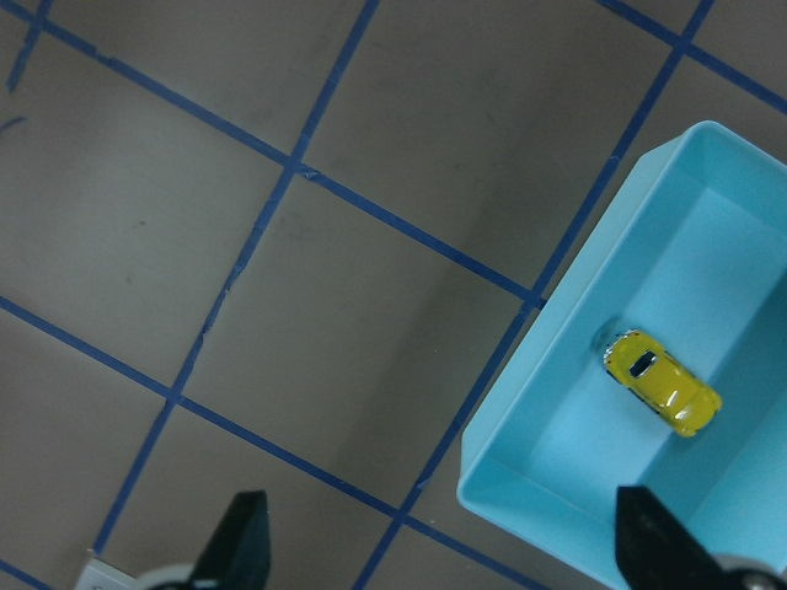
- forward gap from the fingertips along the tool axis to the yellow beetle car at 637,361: 30 centimeters
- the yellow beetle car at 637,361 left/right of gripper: Right
